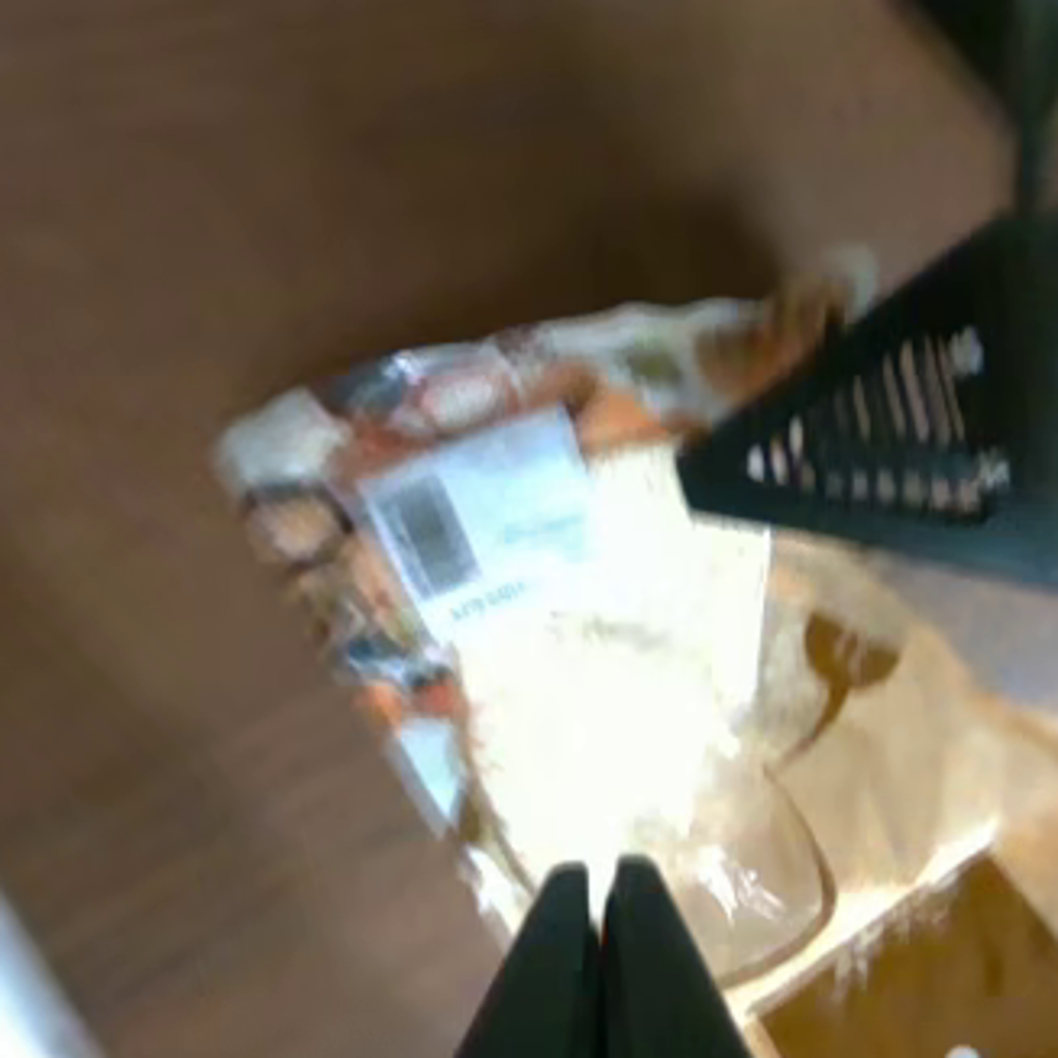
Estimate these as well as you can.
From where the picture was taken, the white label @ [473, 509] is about 21.8 centimeters away.
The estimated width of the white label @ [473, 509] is 4.4 centimeters.
